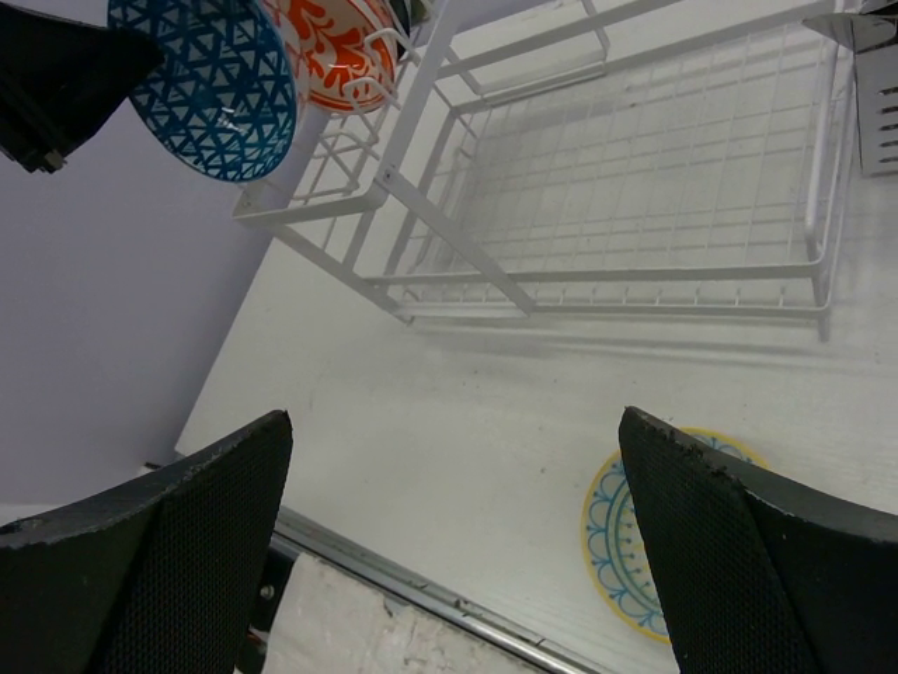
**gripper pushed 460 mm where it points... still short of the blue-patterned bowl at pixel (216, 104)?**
no

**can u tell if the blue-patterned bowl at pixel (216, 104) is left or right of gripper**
I'd say left.

